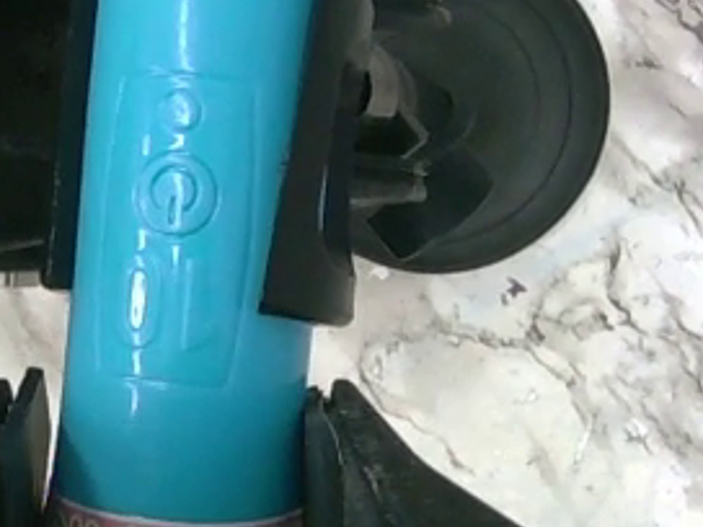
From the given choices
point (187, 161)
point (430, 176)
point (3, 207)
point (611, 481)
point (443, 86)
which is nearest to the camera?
point (187, 161)

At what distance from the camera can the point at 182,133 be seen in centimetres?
11.7

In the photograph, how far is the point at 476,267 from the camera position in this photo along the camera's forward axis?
34.7 cm

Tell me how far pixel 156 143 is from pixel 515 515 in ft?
0.93

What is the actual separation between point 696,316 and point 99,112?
0.881 ft

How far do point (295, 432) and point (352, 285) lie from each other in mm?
20

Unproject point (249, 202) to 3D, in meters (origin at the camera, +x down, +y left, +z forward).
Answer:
(-0.007, 0.012, 0.119)

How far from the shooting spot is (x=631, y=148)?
13.52 inches

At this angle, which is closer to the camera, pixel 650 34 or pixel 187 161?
pixel 187 161

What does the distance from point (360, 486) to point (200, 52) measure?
0.175 ft

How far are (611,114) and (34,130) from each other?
222 mm

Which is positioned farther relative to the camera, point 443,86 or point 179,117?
point 443,86

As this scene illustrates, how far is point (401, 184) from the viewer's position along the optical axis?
189 millimetres

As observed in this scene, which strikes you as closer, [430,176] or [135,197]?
[135,197]

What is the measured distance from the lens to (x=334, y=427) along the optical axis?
0.380 ft

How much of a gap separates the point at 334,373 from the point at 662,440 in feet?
0.37

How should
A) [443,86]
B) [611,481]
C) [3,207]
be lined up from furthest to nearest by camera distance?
[611,481], [443,86], [3,207]

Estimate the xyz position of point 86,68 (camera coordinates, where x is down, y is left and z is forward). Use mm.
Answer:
(-27, 36, 135)

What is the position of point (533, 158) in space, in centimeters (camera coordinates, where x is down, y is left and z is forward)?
(-3.3, -5.7, 33.4)

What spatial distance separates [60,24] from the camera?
6.95 inches

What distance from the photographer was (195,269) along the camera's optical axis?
11.7cm

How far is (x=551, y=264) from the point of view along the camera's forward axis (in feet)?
1.16

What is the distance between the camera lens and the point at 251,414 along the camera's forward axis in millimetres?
120
